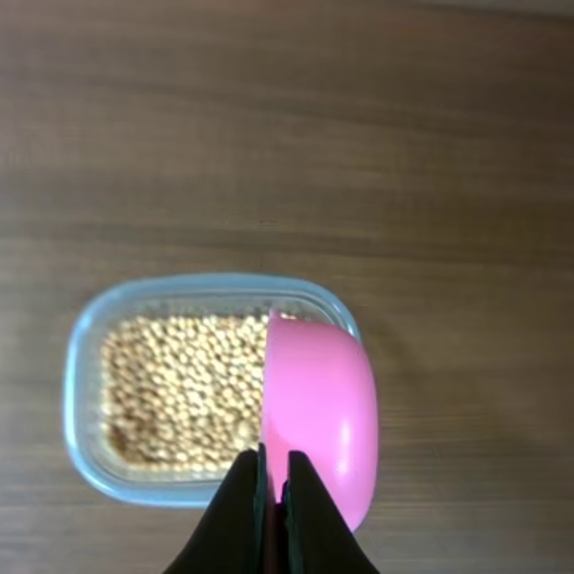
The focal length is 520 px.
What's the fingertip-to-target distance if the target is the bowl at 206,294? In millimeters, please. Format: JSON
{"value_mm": 207}
